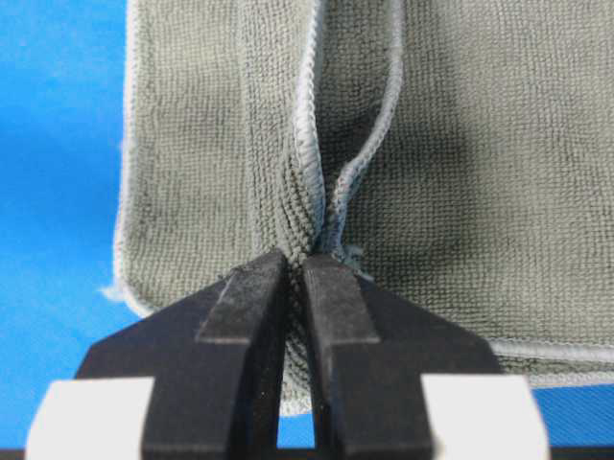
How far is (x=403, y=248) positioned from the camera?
0.192 meters

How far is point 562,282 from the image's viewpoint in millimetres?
190

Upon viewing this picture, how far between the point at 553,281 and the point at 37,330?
185 mm

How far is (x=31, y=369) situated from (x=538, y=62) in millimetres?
213

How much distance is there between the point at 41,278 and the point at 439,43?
168 mm

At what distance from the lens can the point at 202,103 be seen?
206 millimetres

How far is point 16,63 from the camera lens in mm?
243

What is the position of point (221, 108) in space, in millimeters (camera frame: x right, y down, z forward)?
(-27, -43, 205)

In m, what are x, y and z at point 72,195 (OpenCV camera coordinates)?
(-0.088, -0.017, 0.237)

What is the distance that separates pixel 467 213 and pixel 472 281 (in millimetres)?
21

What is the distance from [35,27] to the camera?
24.0 centimetres

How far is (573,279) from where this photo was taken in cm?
19.0

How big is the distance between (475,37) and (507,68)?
1.5cm

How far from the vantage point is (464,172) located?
196 mm

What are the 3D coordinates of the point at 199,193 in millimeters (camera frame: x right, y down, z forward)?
(-34, -15, 201)

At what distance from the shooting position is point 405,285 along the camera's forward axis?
190mm

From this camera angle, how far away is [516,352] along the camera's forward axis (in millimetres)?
185
